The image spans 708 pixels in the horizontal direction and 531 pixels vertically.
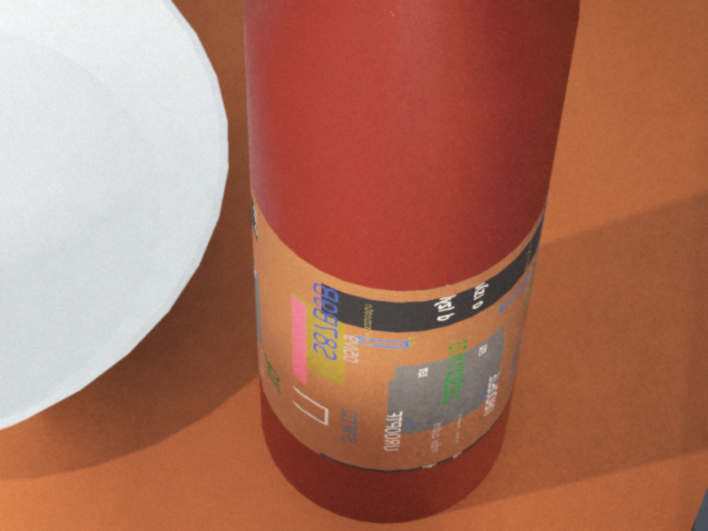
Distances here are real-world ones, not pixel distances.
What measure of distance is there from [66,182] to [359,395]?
0.196m

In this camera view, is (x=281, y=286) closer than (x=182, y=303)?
Yes

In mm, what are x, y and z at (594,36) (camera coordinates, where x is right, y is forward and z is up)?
(97, 814, 92)

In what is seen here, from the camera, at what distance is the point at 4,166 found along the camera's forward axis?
771mm

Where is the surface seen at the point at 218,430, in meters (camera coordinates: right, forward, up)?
(-0.048, 0.717, -0.059)

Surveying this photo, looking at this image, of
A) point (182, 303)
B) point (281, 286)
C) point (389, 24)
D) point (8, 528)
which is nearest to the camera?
point (389, 24)

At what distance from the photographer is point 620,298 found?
0.749 m

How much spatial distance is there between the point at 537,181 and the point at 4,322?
0.836ft

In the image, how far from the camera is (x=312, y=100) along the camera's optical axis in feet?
1.660

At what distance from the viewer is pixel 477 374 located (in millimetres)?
626

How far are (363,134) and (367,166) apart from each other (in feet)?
0.044

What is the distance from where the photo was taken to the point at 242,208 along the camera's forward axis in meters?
0.768

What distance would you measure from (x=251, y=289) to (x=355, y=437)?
117 mm

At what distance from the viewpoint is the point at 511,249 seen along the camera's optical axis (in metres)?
0.574

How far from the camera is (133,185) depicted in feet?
2.517

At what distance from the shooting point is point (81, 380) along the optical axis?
67.6cm

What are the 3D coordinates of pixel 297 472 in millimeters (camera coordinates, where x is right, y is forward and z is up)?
(-19, 693, -71)

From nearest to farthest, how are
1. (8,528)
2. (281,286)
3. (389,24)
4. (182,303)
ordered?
(389,24) < (281,286) < (8,528) < (182,303)

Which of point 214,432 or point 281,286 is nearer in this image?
point 281,286

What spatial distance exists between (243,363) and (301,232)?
0.178 metres

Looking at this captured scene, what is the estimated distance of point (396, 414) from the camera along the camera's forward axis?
0.631 m

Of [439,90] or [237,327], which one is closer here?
[439,90]
